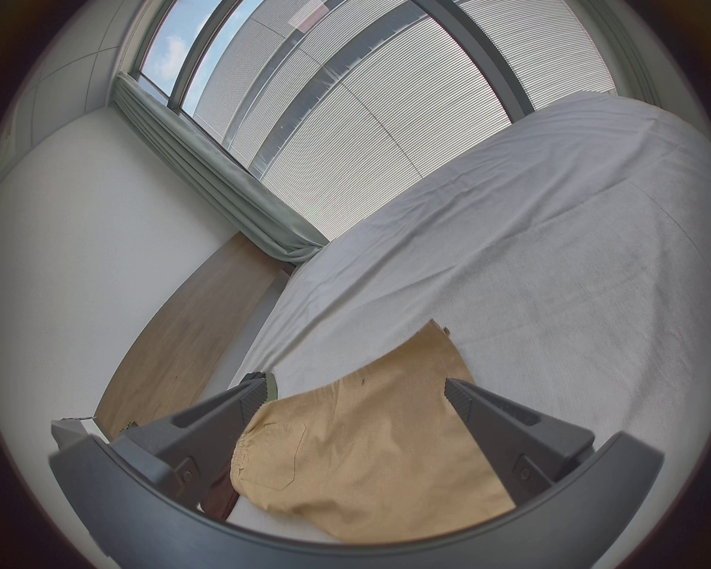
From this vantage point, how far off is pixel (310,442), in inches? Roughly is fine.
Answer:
9 in
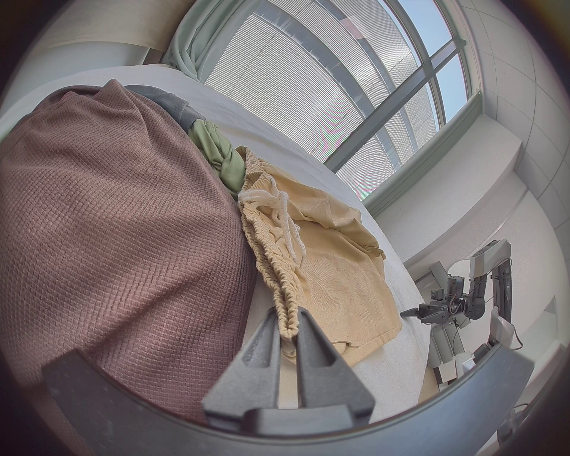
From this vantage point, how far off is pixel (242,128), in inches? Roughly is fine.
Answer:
15 in
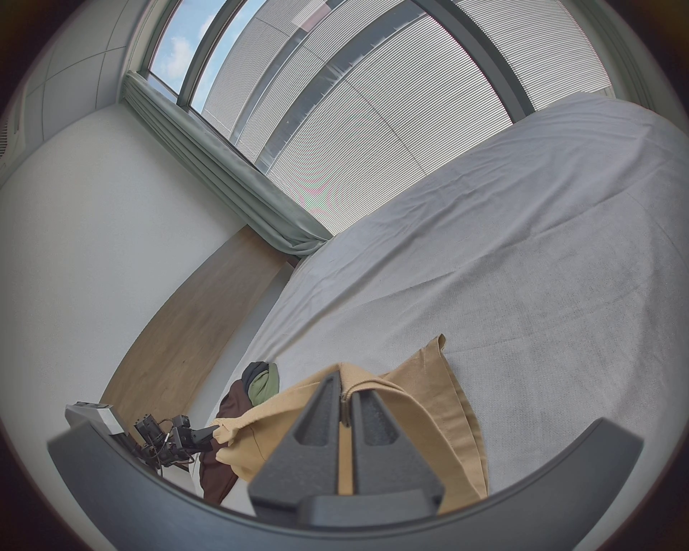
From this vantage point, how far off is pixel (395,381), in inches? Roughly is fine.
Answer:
8 in
